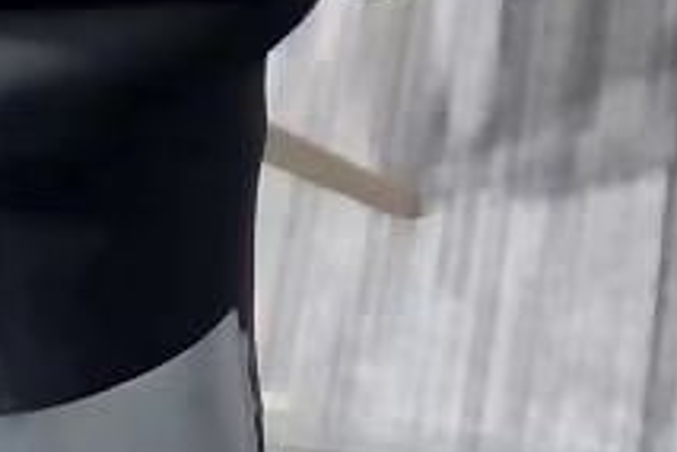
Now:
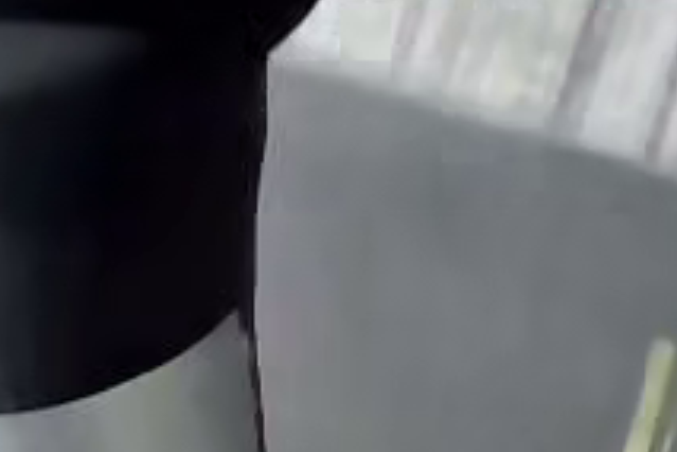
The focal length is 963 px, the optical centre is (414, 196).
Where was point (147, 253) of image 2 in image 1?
on the gripper
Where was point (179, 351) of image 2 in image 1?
on the gripper
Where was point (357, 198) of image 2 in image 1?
out of view
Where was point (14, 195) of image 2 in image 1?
on the gripper
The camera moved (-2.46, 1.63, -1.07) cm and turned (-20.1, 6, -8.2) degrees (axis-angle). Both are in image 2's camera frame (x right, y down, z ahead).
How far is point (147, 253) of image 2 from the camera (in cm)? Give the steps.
Same point in image 1: it moves with the camera, so can't triangulate
Depth ~ 6.0 cm
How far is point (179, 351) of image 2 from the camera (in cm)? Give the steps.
Same point in image 1: it moves with the camera, so can't triangulate
Depth ~ 6.6 cm
